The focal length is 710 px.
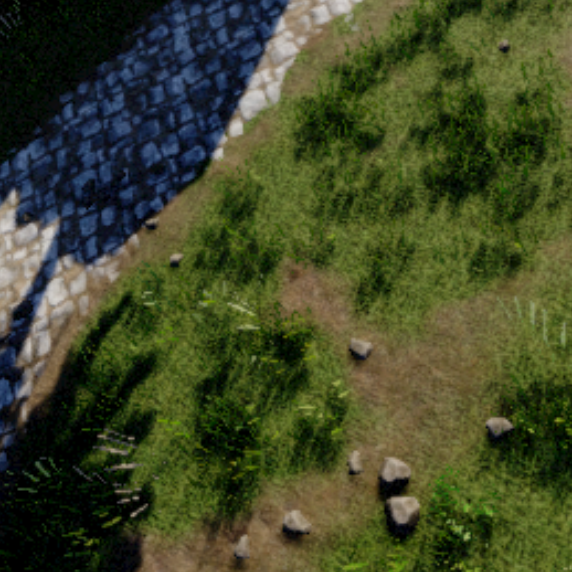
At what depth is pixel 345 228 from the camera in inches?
347

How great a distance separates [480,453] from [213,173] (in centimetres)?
520

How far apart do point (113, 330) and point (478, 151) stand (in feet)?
16.9

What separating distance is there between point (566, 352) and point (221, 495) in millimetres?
4007

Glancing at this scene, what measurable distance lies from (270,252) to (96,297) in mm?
2574

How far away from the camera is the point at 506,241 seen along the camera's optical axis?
8053 mm

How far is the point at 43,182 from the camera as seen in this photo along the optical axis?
10887 mm

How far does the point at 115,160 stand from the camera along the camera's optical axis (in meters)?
10.6

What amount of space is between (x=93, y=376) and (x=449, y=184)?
16.2ft

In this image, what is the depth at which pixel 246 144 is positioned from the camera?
9.91 m

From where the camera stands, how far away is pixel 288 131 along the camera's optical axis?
9.77 metres

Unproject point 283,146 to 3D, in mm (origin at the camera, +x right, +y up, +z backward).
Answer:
(-35, 1928, -9682)

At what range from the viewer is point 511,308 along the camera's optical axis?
7713mm

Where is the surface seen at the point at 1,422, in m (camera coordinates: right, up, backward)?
(-3.70, -1.76, -9.22)

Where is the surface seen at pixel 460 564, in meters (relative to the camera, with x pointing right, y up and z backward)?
(1.64, -2.61, -6.70)

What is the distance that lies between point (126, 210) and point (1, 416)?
3.23 m

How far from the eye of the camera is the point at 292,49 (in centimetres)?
1041

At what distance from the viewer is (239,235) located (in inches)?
366
